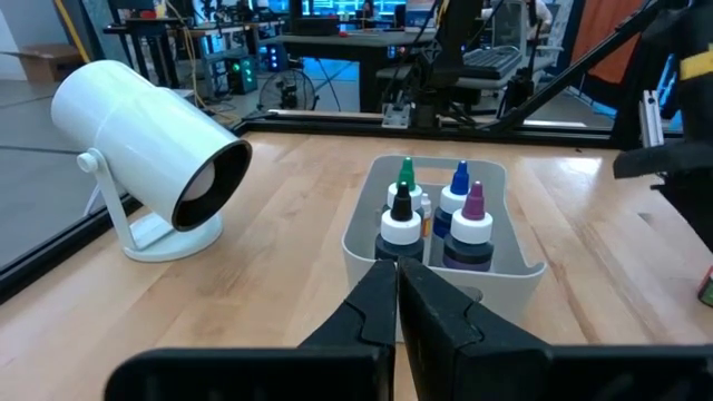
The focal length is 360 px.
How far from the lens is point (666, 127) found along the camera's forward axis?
618 millimetres

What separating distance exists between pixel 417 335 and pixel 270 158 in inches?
22.64

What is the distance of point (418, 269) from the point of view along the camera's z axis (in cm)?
9.6

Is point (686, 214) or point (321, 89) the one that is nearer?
point (686, 214)

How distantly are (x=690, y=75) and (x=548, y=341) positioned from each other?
0.239 metres

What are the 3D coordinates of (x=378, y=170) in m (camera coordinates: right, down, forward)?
(0.021, -0.037, 0.397)

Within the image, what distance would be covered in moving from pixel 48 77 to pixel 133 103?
6022 millimetres

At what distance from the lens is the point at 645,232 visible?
416mm

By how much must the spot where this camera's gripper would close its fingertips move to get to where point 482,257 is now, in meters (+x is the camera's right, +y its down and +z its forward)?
(0.076, 0.018, 0.140)

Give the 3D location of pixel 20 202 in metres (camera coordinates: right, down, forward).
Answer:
(-2.057, -0.016, 2.171)

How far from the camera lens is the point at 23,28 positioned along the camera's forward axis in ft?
14.807

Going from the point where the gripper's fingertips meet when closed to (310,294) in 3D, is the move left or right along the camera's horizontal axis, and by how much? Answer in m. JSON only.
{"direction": "left", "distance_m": 0.055}

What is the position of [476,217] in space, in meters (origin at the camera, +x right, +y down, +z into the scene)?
(0.080, 0.009, 0.247)

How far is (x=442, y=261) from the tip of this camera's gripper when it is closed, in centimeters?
17.3

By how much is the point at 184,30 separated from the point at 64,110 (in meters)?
3.906

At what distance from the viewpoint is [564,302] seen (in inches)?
12.49

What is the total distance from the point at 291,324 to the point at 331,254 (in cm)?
10.0

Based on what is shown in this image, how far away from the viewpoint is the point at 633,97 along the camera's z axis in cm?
62.6

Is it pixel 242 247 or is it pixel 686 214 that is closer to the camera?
pixel 686 214

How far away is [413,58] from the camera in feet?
2.174

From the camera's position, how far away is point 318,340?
6.1 centimetres

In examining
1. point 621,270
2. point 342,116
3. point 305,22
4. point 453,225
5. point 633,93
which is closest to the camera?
point 453,225

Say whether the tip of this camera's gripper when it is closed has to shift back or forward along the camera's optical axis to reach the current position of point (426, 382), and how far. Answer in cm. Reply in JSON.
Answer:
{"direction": "back", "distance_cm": 2.9}

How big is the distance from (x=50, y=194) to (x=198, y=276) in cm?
262.0

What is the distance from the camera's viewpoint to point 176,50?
388.3cm

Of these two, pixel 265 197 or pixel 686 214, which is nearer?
pixel 686 214

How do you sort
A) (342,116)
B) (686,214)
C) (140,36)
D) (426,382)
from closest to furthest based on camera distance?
(426,382)
(686,214)
(342,116)
(140,36)
